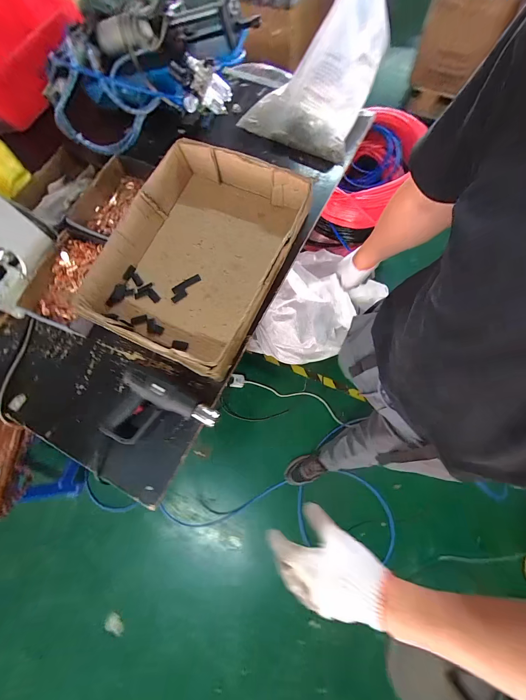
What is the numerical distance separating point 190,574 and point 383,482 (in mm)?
941

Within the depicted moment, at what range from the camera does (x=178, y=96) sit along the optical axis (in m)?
0.740

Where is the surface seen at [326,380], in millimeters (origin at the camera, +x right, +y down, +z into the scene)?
(307, 150, 1422)

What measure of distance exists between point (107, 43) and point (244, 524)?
167.4 centimetres

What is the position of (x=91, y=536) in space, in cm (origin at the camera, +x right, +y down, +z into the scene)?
(-74.4, 80.7, 126.5)

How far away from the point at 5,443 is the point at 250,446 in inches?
36.37

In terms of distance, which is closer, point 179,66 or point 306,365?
point 179,66

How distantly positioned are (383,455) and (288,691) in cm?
119.0

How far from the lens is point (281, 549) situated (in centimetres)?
40.5

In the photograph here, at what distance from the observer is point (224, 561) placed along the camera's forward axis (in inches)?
50.26

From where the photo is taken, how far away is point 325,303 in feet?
3.883

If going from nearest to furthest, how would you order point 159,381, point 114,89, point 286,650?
point 159,381
point 114,89
point 286,650

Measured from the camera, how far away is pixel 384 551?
1213mm

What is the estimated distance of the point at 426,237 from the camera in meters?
0.474

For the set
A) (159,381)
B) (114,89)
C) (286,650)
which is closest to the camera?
(159,381)

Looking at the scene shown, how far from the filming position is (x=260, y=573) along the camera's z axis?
1276mm

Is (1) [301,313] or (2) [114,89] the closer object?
(2) [114,89]

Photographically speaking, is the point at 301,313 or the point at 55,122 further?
the point at 301,313

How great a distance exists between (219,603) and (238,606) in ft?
0.272

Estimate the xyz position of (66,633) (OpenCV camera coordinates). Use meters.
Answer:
(-0.818, 1.181, 1.216)

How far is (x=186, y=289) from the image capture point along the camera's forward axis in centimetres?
74.8

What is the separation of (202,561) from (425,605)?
122.3 centimetres

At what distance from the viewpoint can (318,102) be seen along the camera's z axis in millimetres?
785
